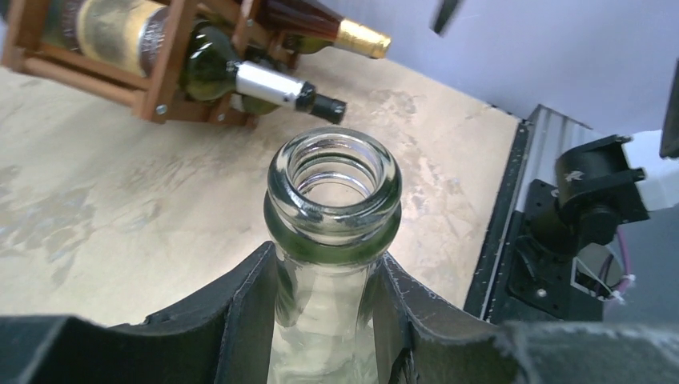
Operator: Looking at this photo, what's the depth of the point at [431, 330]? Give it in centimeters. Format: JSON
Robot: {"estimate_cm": 6.2}
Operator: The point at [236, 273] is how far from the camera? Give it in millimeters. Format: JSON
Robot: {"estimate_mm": 105}
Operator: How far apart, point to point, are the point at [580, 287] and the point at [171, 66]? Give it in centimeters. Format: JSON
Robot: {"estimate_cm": 49.4}
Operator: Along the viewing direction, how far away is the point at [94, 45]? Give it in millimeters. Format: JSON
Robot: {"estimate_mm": 296}
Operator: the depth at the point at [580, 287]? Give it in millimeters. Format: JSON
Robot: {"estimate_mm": 415}
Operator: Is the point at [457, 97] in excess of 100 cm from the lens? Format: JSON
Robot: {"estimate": false}
